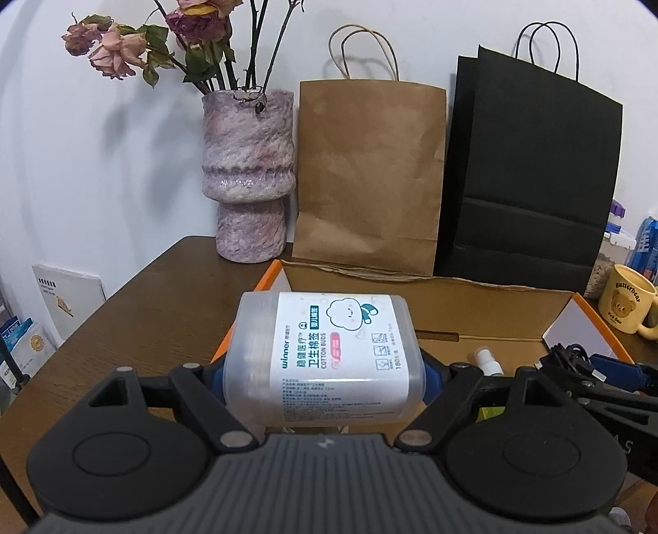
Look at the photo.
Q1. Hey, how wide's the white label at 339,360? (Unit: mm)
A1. roughly 53 mm

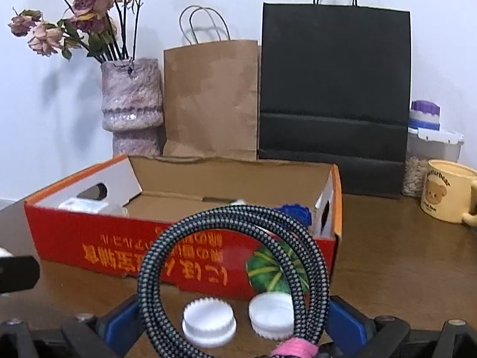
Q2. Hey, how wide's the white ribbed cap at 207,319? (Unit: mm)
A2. roughly 39 mm

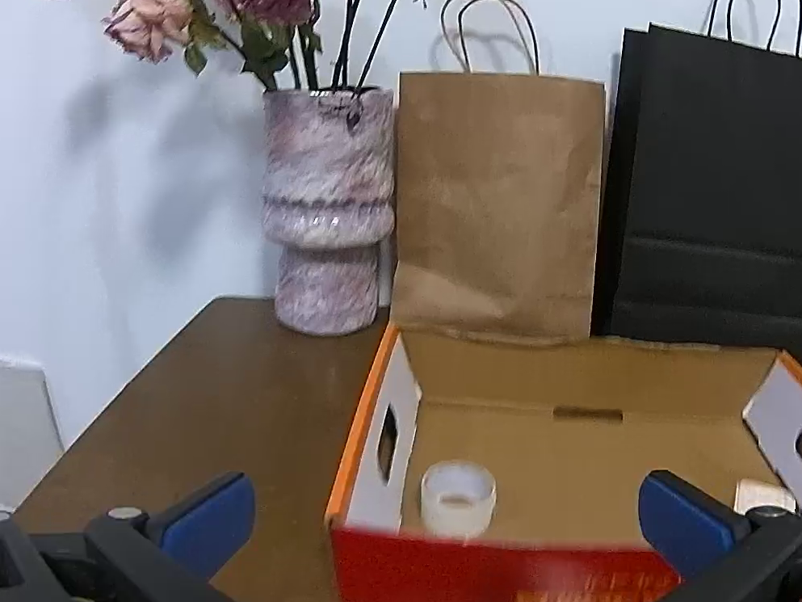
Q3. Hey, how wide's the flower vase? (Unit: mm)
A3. roughly 124 mm

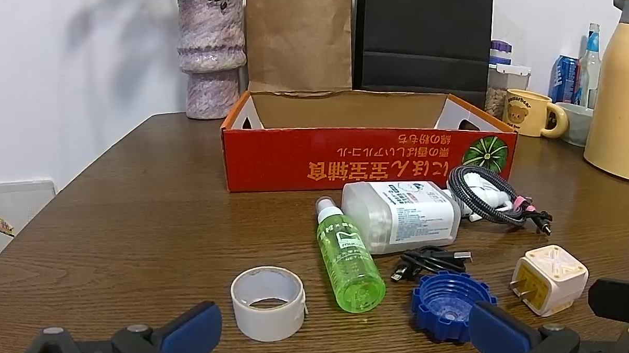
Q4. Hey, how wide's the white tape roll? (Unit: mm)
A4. roughly 42 mm

